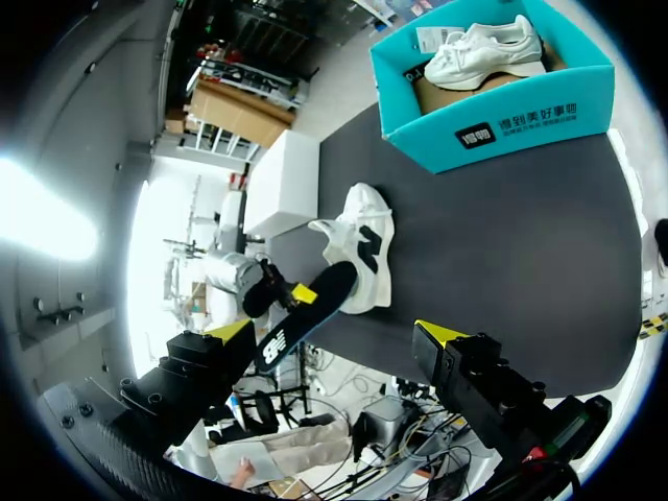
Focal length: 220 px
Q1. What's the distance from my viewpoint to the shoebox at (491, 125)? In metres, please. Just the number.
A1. 0.216

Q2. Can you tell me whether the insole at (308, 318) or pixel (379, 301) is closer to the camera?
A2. insole at (308, 318)

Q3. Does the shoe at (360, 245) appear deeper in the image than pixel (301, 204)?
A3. no

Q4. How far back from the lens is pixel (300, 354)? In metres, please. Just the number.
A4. 1.951

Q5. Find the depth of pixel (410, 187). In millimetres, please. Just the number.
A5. 435

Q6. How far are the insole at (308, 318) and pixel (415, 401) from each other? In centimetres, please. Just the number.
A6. 102.5

